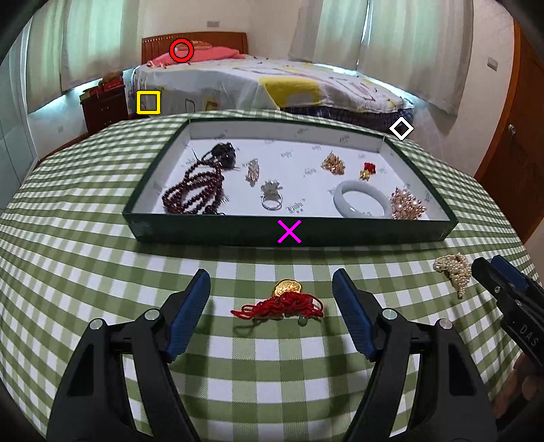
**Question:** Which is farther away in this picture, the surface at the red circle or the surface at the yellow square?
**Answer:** the surface at the red circle

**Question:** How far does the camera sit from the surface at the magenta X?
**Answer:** 15.3 cm

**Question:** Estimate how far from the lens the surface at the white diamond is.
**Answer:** 135.1 cm

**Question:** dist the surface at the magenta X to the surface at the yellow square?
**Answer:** 161.5 cm

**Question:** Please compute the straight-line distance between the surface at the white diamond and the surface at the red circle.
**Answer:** 214.2 cm

